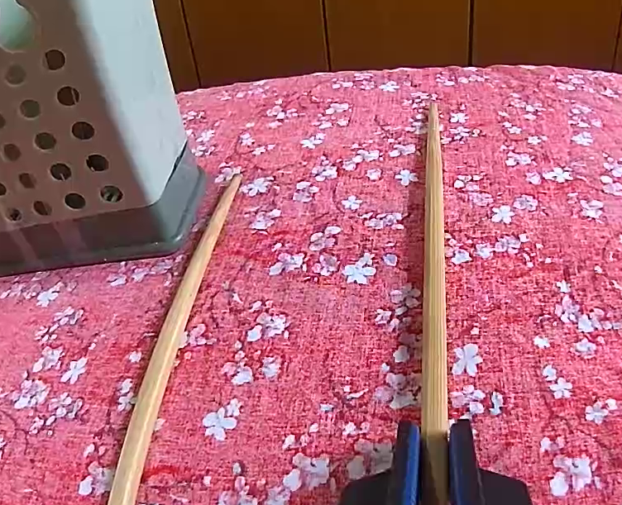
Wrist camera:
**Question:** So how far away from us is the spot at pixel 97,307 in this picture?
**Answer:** Approx. 0.181 m

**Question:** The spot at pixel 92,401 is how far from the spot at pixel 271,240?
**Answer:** Approx. 0.086 m

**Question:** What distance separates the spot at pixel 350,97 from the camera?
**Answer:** Approx. 0.268 m

